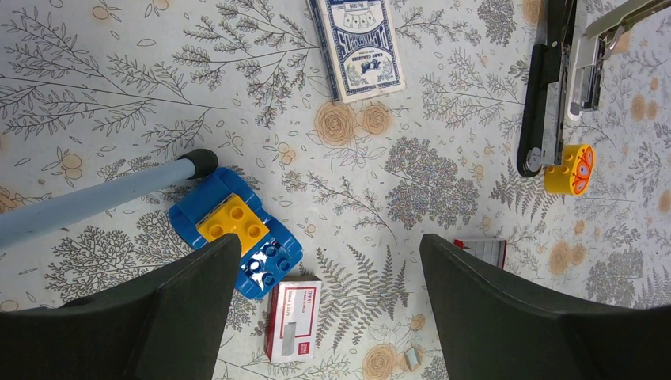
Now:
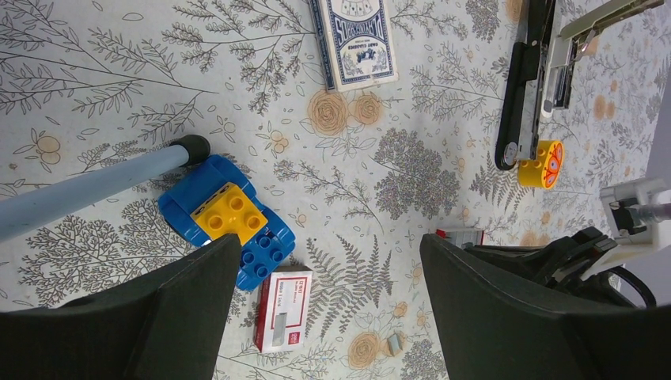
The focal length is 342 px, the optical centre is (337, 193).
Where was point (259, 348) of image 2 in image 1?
[269, 357]
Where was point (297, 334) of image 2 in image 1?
[306, 344]
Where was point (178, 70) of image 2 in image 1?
[188, 89]
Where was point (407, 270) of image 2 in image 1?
[423, 281]
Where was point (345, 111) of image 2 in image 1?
[352, 121]
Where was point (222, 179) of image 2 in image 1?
[227, 190]
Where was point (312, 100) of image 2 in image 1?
[319, 112]
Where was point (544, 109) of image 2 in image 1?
[571, 112]
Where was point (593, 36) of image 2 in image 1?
[621, 32]
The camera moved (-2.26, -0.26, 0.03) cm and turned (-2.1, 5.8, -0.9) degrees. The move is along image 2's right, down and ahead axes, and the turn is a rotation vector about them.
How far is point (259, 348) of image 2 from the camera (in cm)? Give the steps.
Match in image 1: (269, 357)
Lens distortion: small
Without the rotation = (269, 357) rotated by (2.1, -5.8, 0.9) degrees = (231, 344)
Shift in x = 231 - 259 = -28 px
Pixels from centre = 231 - 337 = -106 px
Depth = (focal length · move right - pixels from centre · move ahead) / shift = (342 · (-2.26) - (-106) · 0.03) / (-28) = (-772.92 - (-3.18)) / (-28) = -769.74 / (-28) = 27.5 cm
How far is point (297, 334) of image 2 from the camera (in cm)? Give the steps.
Match in image 1: (306, 344)
Lens distortion: small
Without the rotation = (306, 344) rotated by (2.1, -5.8, 0.9) degrees = (269, 331)
Shift in x = 269 - 297 = -28 px
Pixels from centre = 269 - 337 = -68 px
Depth = (focal length · move right - pixels from centre · move ahead) / shift = (342 · (-2.26) - (-68) · 0.03) / (-28) = (-772.92 - (-2.04)) / (-28) = -770.88 / (-28) = 27.5 cm
